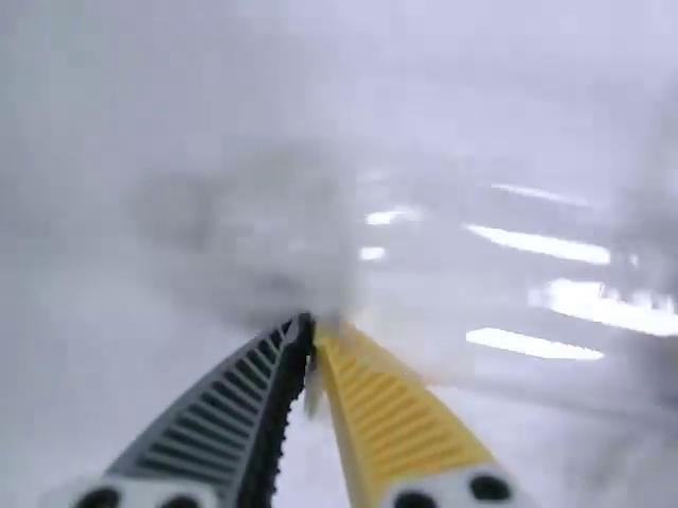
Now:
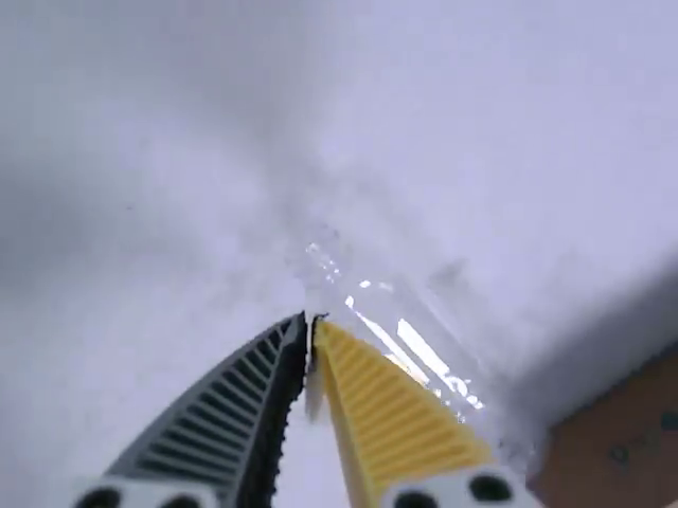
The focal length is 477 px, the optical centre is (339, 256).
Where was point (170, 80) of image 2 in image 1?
out of view
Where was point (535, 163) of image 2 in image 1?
out of view
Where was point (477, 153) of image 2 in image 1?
out of view
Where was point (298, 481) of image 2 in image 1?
hidden
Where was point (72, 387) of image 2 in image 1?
[62, 460]
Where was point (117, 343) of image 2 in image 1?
[81, 399]
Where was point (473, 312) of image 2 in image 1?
[550, 208]
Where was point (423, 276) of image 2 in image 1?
[449, 180]
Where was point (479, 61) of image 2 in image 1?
out of view
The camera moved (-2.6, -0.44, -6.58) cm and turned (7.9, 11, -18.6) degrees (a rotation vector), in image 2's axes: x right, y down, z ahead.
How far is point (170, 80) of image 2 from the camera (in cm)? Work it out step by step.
Match in image 1: out of view, so can't triangulate
Depth by eye ≈ 15.6 cm
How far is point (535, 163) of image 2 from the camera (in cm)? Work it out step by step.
Match in image 1: out of view, so can't triangulate
Depth by eye ≈ 17.4 cm
